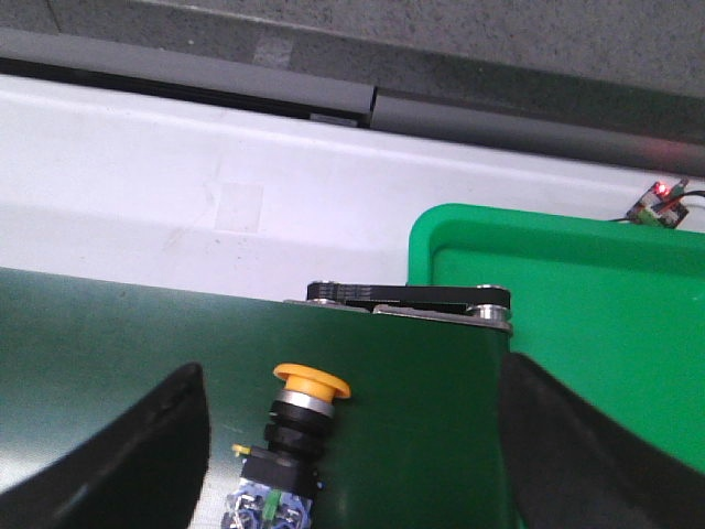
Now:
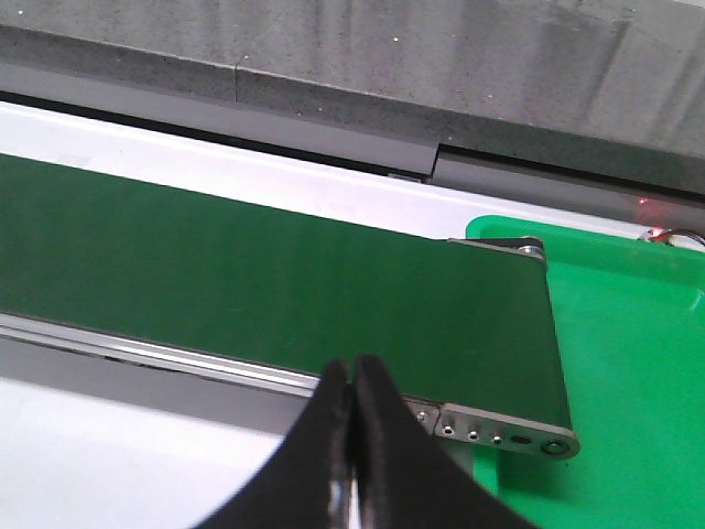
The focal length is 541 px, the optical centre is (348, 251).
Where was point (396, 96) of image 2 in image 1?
[305, 19]
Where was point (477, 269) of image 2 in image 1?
[415, 363]
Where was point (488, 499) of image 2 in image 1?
on the gripper
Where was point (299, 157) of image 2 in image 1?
[181, 96]
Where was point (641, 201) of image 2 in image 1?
[651, 140]
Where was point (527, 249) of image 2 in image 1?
[487, 310]
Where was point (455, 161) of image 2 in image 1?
[401, 99]
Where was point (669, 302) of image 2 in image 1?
[670, 305]
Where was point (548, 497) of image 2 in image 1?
out of view
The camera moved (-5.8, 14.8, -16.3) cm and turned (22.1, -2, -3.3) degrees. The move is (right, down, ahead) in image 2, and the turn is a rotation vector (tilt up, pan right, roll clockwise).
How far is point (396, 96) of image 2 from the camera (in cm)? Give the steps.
Match in image 1: (305, 19)
Lens distortion: small
Corrected for the turn = (305, 19) rotated by (-22.1, 2, 3.3) degrees = (333, 239)
Disparity in y = 239 - 96 = 143 px
Pixels from centre = 239 - 251 = -12 px
Depth = (focal length * move down - pixels from centre * move ahead) / disparity = (541 * 14.8 - (-12) * (-16.3)) / 143 = (8006.8 - 195.6) / 143 = 7811.2 / 143 = 54.6 cm
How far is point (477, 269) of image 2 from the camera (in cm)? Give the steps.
Match in image 1: (415, 363)
Lens distortion: small
Corrected for the turn = (415, 363) rotated by (-22.1, 2, 3.3) degrees = (434, 620)
Disparity in y = 620 - 269 = 351 px
Pixels from centre = 620 - 251 = 369 px
Depth = (focal length * move down - pixels from centre * move ahead) / disparity = (541 * 14.8 - 369 * (-16.3)) / 351 = (8006.8 - (-6014.7)) / 351 = 14021.5 / 351 = 39.9 cm
